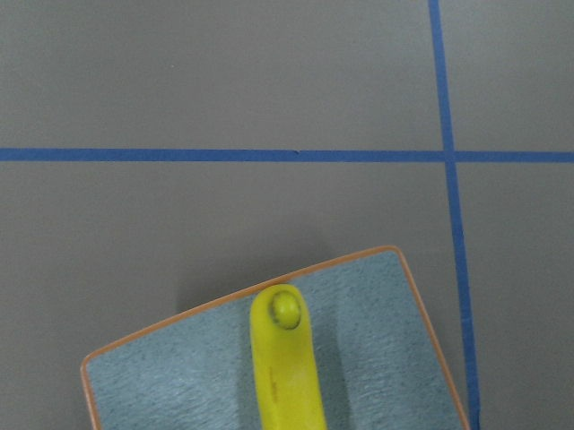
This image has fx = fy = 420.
Operator: How far away does the point at (320, 207) sit from the point where this was shot?
Robot: About 0.341 m.
Operator: which is deeper the point at (437, 250) or the point at (456, 417)
Robot: The point at (437, 250).
Operator: Now find how far the point at (548, 184) is from the point at (72, 353).
Robot: About 0.415 m.
Operator: Quick one: depth of the point at (208, 323)?
Robot: About 0.257 m.
Operator: How far does the point at (548, 184) lie from the point of view of this shot?
Robot: About 0.373 m.
